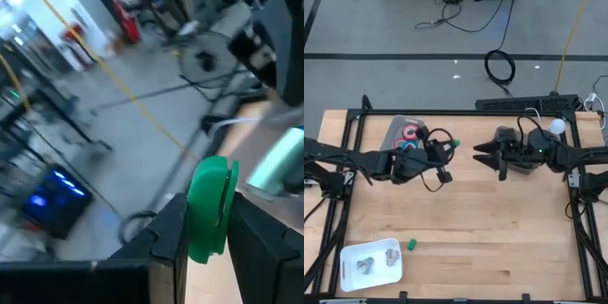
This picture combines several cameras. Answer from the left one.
**Question:** How much distance separates the camera from point column 16, row 26? (Unit: m) Answer in a sentence.
**Answer:** Point column 16, row 26 appears at a camera distance of 3.49 m.

**Question:** What's the camera depth reading for the small green stapler remover located at column 210, row 207? (Unit: m) Answer in a sentence.
**Answer:** The small green stapler remover located at column 210, row 207 has a depth from the camera of 0.09 m.

**Question:** Find the distance between point column 279, row 167 and the camera. (Unit: m) Answer in a sentence.
**Answer:** The estimated depth of point column 279, row 167 from the camera is 0.38 m.

